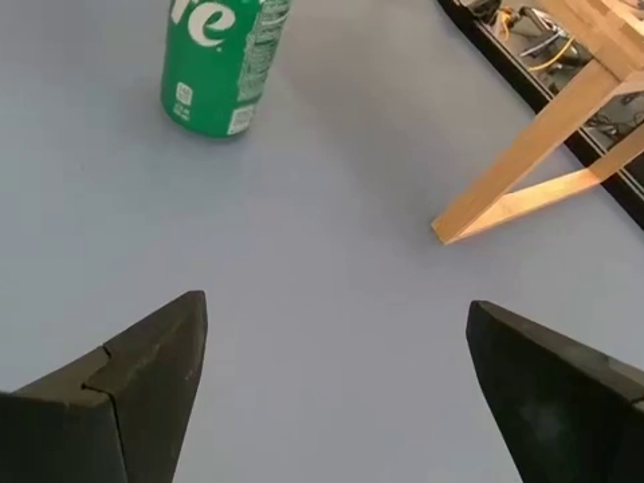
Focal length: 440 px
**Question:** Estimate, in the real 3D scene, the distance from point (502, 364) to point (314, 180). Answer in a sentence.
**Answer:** In the real scene, point (502, 364) and point (314, 180) are separated by 0.245 m, point to point.

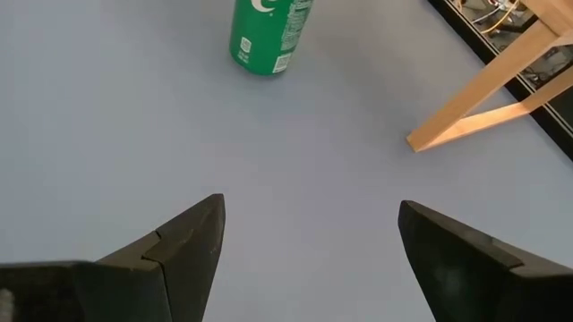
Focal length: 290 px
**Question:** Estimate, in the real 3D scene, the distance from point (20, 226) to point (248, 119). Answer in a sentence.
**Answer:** In the real scene, point (20, 226) and point (248, 119) are separated by 0.180 m, point to point.

